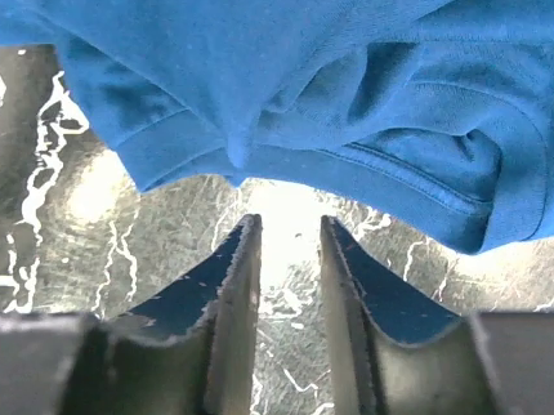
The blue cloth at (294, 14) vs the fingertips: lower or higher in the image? Higher.
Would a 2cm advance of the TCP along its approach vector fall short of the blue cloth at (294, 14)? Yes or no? Yes.
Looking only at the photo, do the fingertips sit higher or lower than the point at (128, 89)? Lower.
